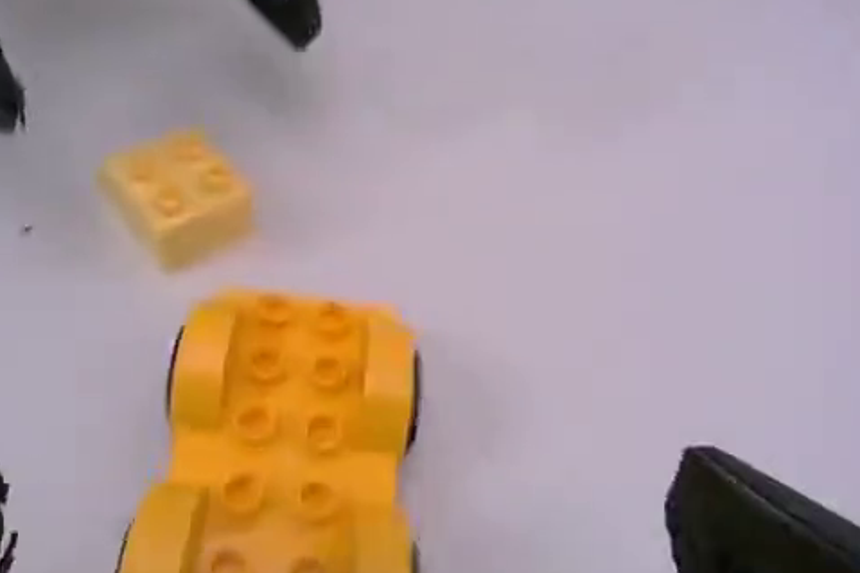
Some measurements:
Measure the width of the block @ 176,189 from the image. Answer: 3.6 centimetres
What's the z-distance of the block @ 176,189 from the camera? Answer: 20.8 centimetres
